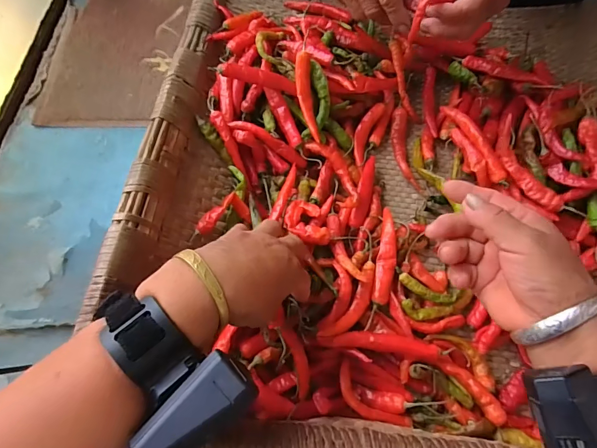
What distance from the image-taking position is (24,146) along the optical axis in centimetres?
87.6

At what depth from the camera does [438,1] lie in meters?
0.371

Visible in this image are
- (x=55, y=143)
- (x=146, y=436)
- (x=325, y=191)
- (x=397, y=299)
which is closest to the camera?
(x=146, y=436)

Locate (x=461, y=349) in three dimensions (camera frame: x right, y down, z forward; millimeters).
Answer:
(157, 121, 374)

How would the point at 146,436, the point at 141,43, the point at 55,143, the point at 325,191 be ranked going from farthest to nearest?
1. the point at 141,43
2. the point at 55,143
3. the point at 325,191
4. the point at 146,436

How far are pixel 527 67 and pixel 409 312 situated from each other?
34.7 centimetres

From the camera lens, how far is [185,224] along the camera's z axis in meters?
0.385

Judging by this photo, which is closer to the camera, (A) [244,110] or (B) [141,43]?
(A) [244,110]

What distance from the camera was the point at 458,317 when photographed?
1.247 feet

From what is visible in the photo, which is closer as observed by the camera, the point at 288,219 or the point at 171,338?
the point at 171,338

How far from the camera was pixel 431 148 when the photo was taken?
468 mm

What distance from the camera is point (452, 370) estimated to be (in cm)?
35.8

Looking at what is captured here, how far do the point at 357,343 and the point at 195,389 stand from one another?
0.596 ft

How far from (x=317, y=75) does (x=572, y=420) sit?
1.260 feet

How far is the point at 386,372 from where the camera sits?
37.2cm

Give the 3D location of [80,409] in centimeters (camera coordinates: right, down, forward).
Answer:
(-11.6, 9.8, 20.6)

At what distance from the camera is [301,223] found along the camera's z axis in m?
0.394

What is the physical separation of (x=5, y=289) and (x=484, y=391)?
82.9 cm

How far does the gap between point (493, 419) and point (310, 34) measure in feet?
1.486

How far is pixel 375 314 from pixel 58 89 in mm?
942

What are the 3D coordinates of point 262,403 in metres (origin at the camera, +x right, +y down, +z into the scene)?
(-0.031, 0.155, 0.335)

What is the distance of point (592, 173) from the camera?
40.4 centimetres

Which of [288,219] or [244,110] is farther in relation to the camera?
[244,110]
